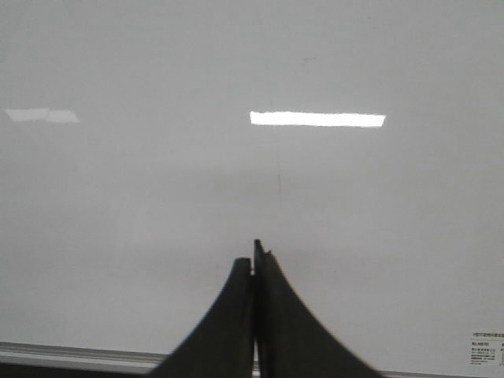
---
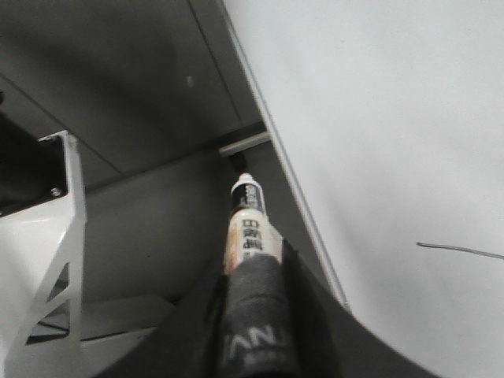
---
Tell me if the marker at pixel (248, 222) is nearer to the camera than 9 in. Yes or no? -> yes
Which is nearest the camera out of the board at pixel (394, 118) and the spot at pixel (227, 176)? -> Between the spot at pixel (227, 176) and the board at pixel (394, 118), the nearer to the camera turns out to be the board at pixel (394, 118).
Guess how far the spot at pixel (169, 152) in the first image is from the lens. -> From where the picture was taken, the spot at pixel (169, 152) in the first image is about 12.3 in away.
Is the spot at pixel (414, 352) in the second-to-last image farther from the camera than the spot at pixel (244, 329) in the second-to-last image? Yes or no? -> yes
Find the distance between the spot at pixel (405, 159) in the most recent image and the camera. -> The estimated depth of the spot at pixel (405, 159) in the most recent image from the camera is 12.1 in.
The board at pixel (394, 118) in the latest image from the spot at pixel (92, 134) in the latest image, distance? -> The board at pixel (394, 118) in the latest image and the spot at pixel (92, 134) in the latest image sit about 35.2 in from each other.
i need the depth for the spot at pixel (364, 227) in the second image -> Seen from the camera, the spot at pixel (364, 227) in the second image lies at a depth of 14.2 in.
